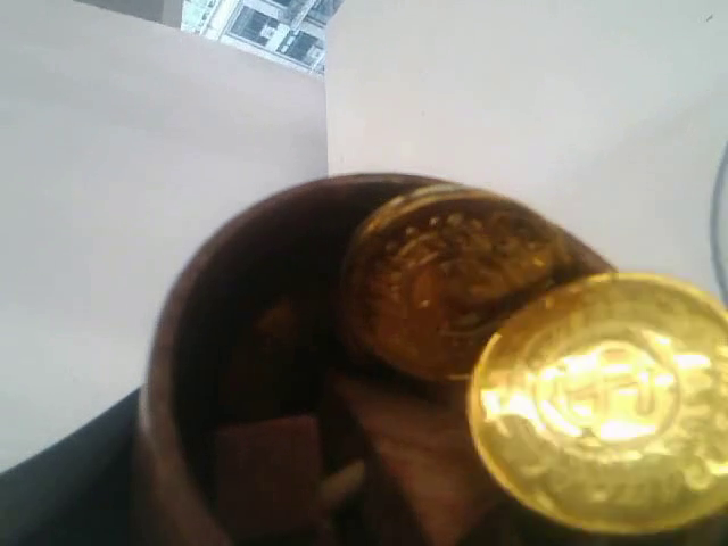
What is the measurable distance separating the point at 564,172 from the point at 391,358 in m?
0.267

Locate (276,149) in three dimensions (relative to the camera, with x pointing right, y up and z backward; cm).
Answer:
(-9.4, 10.8, -61.8)

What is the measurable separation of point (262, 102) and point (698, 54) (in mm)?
455

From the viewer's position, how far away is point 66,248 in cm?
47.5

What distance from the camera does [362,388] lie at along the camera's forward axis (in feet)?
0.335

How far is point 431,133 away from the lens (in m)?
0.441

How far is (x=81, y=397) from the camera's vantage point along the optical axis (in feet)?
1.449

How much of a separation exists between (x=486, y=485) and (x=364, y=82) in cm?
51.0

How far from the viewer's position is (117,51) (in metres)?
0.568

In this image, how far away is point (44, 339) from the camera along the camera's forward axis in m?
0.444

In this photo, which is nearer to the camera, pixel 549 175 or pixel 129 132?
pixel 549 175

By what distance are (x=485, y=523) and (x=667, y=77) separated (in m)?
0.288

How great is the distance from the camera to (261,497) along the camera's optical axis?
0.069m

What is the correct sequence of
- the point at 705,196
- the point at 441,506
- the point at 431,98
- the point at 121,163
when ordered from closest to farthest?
1. the point at 441,506
2. the point at 705,196
3. the point at 431,98
4. the point at 121,163

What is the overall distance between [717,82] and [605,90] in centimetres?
6.0

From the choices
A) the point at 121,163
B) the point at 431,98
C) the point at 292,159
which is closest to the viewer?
the point at 431,98

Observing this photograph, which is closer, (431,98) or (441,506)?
(441,506)

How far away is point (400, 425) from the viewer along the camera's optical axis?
8.9 cm

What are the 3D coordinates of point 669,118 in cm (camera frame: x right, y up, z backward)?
(15.3, 6.4, -28.1)

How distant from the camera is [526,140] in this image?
14.12 inches

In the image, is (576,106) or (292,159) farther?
(292,159)

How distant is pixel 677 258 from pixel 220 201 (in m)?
0.418

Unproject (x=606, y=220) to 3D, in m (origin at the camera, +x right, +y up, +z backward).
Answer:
(0.131, 0.015, -0.301)
